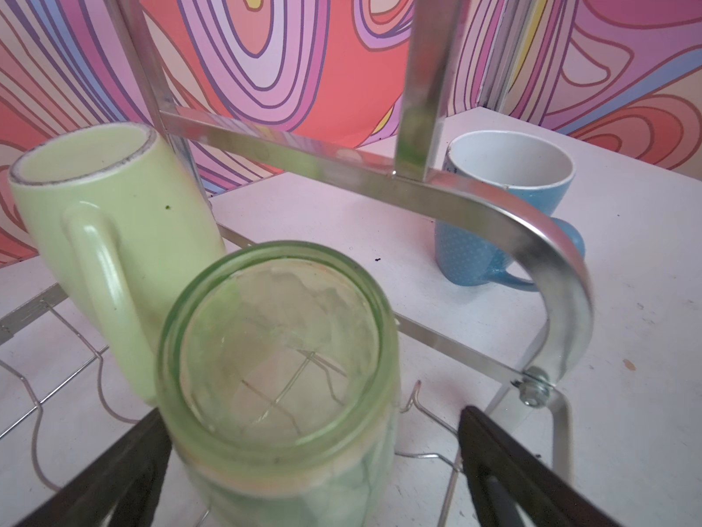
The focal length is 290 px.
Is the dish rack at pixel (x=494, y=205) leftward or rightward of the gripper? right
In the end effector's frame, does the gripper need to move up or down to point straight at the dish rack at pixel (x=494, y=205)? up
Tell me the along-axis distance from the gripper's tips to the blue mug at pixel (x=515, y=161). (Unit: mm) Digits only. 186
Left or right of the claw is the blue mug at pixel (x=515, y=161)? right
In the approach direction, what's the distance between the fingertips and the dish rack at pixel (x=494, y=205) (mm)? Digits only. 32
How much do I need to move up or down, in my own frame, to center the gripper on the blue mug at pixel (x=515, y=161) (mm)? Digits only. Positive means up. 46
